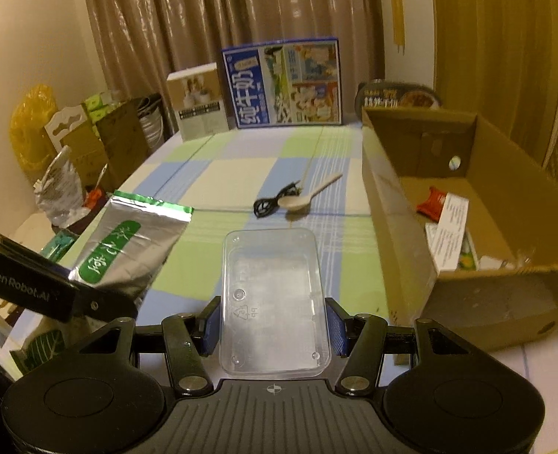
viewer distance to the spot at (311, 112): 63.7 cm
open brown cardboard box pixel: (396, 240)
